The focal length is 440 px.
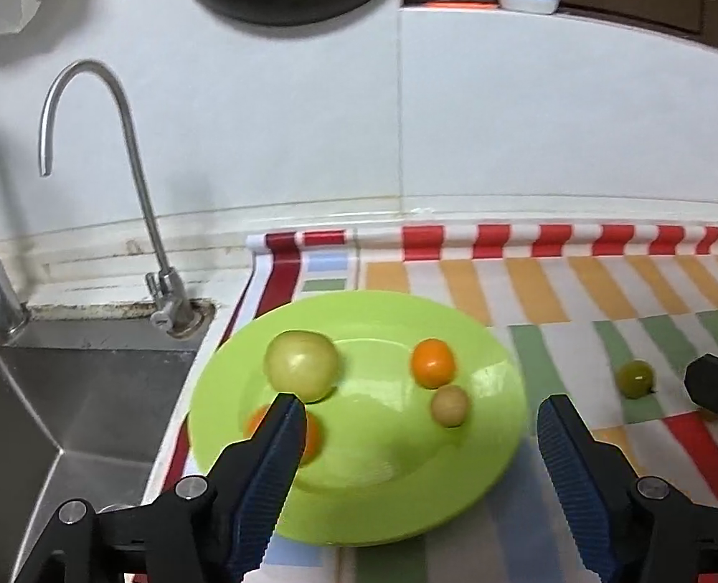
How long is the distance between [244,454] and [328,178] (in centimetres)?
36.6

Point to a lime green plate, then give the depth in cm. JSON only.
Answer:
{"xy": [485, 433], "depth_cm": 24.7}

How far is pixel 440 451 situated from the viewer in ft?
0.816

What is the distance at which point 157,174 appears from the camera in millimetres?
428

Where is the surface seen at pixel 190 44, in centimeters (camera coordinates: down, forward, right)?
(-22.9, 34.9, -16.7)

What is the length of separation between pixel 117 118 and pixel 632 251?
581 mm

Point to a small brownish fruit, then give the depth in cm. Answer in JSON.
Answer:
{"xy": [450, 406], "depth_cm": 25.8}

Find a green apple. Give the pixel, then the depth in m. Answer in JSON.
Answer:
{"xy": [302, 365], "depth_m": 0.273}

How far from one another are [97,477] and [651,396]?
41.8cm

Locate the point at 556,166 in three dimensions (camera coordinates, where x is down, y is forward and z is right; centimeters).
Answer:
(-12.8, 40.2, 19.8)

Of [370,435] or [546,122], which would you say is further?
[546,122]

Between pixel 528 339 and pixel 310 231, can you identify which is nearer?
pixel 528 339

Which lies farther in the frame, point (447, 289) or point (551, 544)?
point (447, 289)

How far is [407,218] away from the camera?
43.4 cm

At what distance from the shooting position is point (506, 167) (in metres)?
0.408

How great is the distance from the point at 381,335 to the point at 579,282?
206mm

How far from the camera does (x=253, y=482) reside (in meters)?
0.082

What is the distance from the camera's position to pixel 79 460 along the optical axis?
0.284 metres

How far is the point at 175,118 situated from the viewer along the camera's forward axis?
0.393 m

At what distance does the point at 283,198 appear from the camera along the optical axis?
1.444 ft
